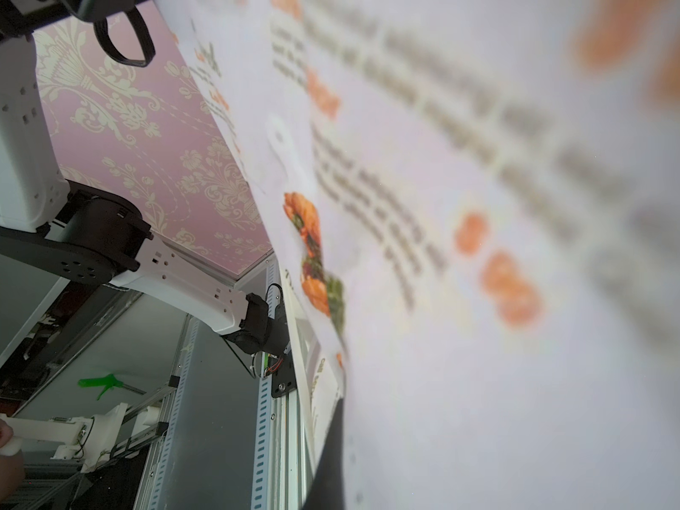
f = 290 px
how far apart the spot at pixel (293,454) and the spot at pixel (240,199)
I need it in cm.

54.6 cm

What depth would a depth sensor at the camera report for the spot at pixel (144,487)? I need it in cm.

74.5 cm

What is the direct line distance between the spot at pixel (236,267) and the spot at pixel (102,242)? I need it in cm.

58.5 cm

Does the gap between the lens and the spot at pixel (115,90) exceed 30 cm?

yes

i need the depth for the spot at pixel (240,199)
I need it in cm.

74.5 cm

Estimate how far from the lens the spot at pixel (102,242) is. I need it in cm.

34.5 cm

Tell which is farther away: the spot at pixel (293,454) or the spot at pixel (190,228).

the spot at pixel (190,228)

